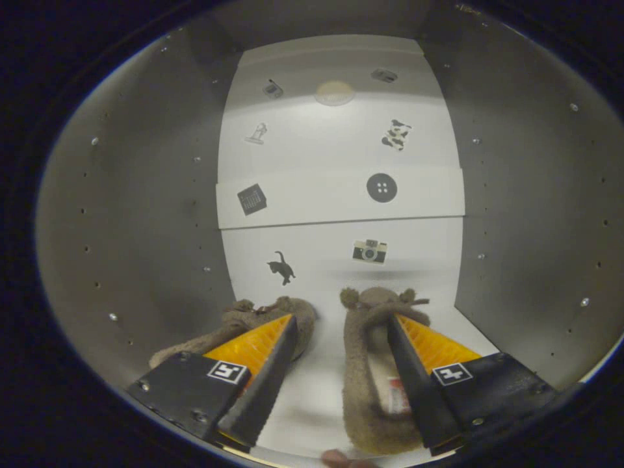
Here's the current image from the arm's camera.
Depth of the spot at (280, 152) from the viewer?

0.250 metres

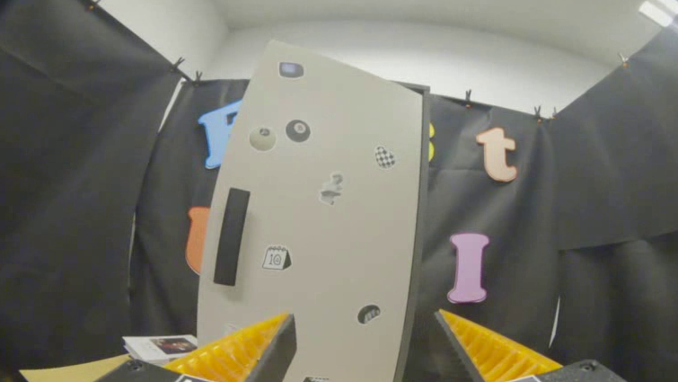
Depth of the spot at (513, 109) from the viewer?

1.186 metres

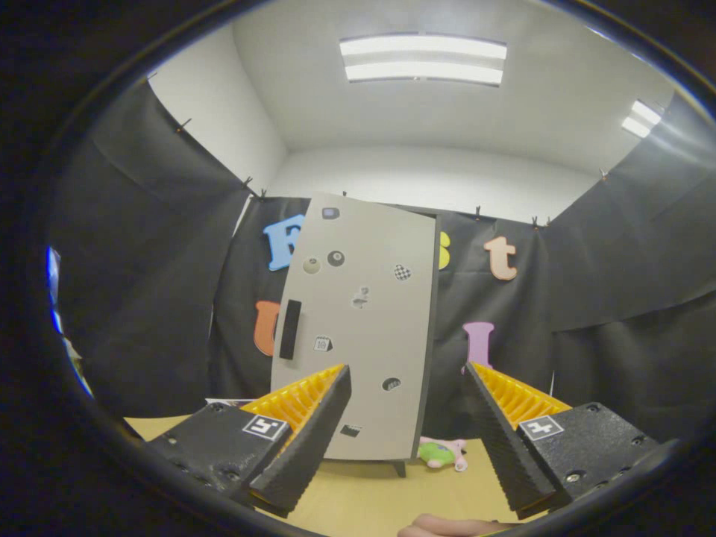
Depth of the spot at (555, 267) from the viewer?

0.947 metres

